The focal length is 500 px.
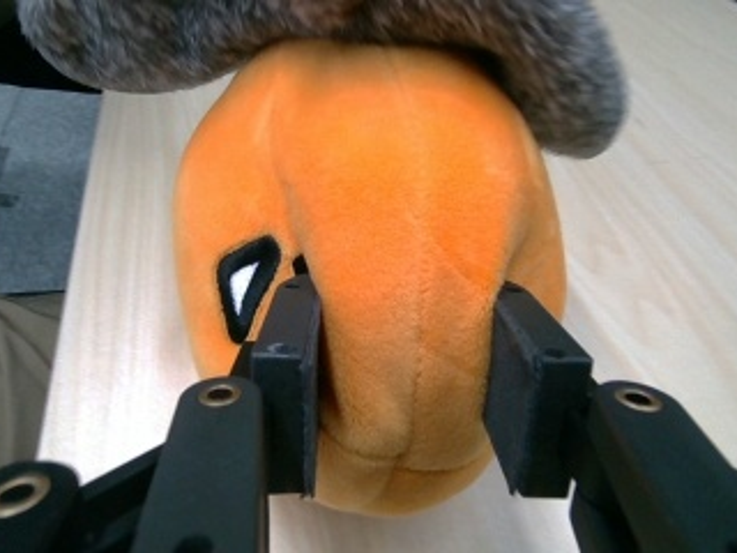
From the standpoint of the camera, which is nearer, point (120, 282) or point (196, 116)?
point (120, 282)

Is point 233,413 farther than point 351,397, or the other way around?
point 351,397

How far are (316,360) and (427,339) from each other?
0.76 inches

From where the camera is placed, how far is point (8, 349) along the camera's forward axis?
26.2 cm

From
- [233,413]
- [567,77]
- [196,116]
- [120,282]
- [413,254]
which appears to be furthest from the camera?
[196,116]

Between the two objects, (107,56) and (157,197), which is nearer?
(107,56)

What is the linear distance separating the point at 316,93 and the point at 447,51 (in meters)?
0.029

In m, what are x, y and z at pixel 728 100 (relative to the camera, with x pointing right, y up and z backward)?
(0.270, 0.132, -0.385)

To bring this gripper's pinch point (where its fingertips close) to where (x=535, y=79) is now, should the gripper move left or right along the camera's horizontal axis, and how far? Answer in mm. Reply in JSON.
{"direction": "right", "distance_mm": 28}

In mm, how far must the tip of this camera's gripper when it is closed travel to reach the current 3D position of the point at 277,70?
65

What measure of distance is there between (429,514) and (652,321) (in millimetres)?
139

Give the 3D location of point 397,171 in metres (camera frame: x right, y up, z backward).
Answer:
(0.005, 0.018, -0.086)

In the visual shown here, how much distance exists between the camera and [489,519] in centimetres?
16.3

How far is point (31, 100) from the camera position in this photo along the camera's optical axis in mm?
1405

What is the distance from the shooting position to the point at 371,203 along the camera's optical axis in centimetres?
8.7

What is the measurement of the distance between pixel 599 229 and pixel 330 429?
0.733 ft

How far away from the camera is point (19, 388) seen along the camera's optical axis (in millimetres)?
253

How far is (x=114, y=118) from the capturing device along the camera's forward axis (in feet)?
0.934

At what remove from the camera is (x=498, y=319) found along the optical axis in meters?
0.087

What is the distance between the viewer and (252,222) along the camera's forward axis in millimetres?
106

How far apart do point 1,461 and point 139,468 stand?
0.241 meters

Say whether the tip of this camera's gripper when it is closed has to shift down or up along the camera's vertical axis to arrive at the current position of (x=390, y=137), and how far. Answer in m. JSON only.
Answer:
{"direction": "up", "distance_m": 0.031}

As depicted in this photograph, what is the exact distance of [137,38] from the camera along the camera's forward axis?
12.8 centimetres

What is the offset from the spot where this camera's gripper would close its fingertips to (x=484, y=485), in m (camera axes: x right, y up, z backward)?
(0.035, -0.064, -0.058)

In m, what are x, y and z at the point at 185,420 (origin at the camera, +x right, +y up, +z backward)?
(-0.023, -0.018, -0.062)

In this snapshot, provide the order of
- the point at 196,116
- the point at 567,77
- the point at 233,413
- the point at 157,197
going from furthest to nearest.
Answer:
the point at 196,116, the point at 157,197, the point at 567,77, the point at 233,413

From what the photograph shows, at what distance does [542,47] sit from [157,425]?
0.527 ft
